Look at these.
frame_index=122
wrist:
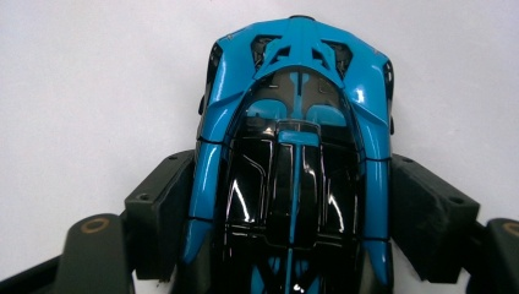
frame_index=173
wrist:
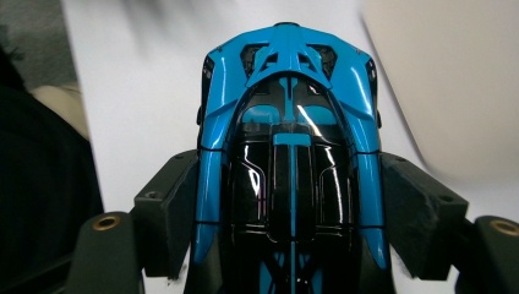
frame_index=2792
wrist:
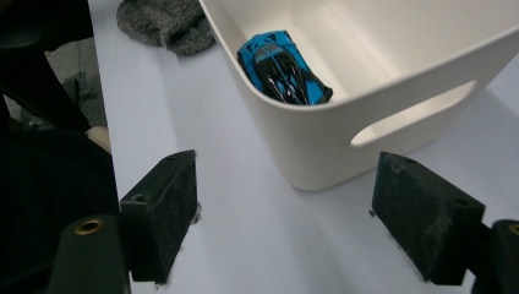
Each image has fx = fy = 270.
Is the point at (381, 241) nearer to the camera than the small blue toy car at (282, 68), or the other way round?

The point at (381, 241).

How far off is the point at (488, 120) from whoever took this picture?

26 cm.

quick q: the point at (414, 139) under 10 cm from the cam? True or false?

False.

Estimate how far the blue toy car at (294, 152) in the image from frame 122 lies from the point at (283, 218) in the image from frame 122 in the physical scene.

2 cm.

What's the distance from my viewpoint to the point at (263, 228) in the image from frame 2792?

24 cm.

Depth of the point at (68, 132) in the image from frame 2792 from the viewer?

44 cm.

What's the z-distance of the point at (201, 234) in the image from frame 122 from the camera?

7 cm.

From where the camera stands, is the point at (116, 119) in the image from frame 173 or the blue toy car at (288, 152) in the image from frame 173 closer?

The blue toy car at (288, 152) in the image from frame 173.

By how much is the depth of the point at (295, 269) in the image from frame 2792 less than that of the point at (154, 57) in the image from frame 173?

6 cm.

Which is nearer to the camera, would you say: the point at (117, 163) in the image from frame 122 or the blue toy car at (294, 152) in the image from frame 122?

The blue toy car at (294, 152) in the image from frame 122.

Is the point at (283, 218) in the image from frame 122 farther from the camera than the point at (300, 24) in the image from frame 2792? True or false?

False.

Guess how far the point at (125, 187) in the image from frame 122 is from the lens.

11 cm.

